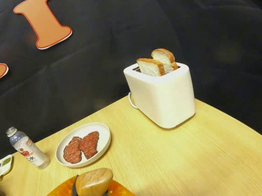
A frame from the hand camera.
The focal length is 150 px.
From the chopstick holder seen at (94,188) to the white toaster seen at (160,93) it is 11 in.
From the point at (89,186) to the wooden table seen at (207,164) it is 11 in.
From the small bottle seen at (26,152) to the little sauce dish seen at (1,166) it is 13 in.
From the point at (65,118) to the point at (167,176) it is 21 in.
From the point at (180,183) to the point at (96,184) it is 9 in.
